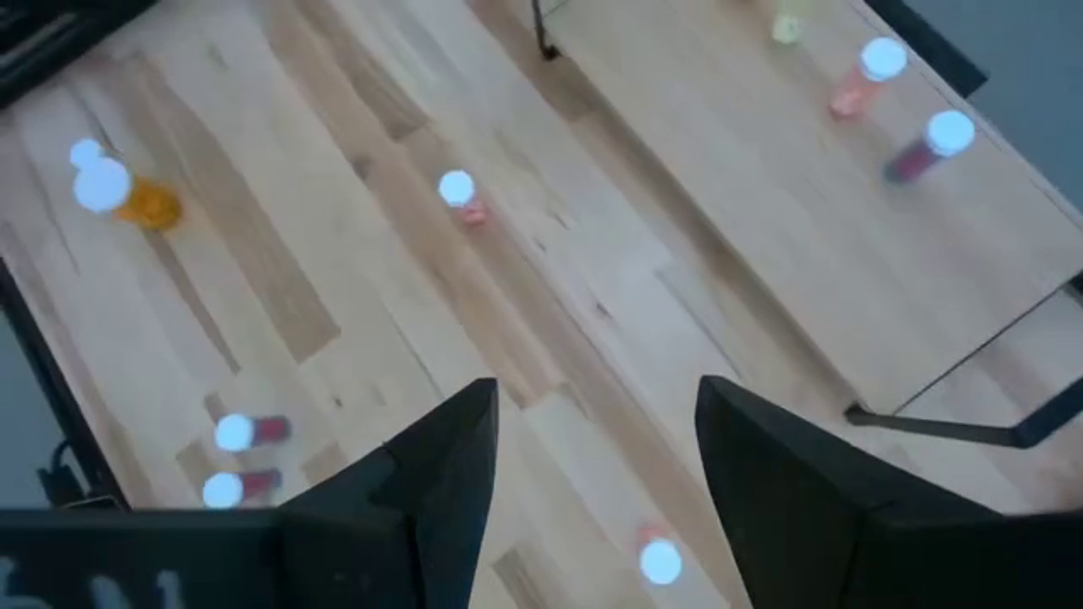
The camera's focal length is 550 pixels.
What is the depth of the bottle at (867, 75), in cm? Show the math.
Physical size ≈ 6.3 cm
Endpoints: (833, 113), (898, 42)
Size in pixels = √((898 − 833)² + (113 − 42)²) = 96 px
Depth = focal length × physical size ÷ size in pixels = 550 × 6.3 ÷ 96 = 36.1 cm
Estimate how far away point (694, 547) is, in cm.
41.3
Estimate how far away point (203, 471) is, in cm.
46.1
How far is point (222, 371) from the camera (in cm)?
47.5
